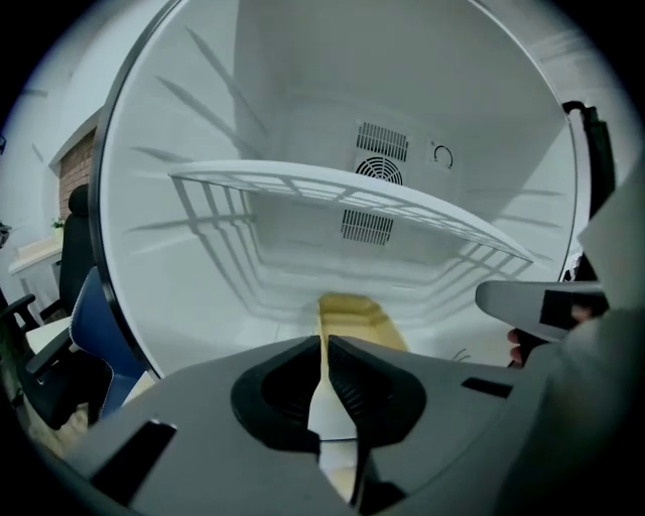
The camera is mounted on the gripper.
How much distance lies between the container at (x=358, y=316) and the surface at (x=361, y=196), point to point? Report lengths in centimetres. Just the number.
24.4
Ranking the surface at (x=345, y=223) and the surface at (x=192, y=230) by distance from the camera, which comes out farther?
surface at (x=345, y=223)
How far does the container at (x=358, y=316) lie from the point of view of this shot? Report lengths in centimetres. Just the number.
28.3
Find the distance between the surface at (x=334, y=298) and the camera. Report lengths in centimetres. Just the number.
28.7
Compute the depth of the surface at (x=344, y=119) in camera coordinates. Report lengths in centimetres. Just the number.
19.2
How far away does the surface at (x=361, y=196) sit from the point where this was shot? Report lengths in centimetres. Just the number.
10.1
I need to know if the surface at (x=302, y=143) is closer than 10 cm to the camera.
No.
